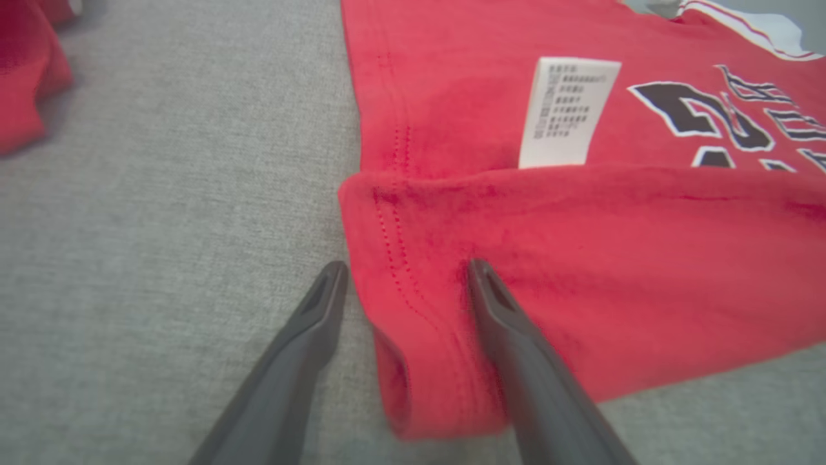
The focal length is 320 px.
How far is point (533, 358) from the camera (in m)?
0.068
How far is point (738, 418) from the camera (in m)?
0.093
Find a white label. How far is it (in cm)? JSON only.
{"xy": [572, 79], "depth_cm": 8.8}
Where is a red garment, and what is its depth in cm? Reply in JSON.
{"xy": [655, 254], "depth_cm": 10.5}
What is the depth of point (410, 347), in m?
0.078
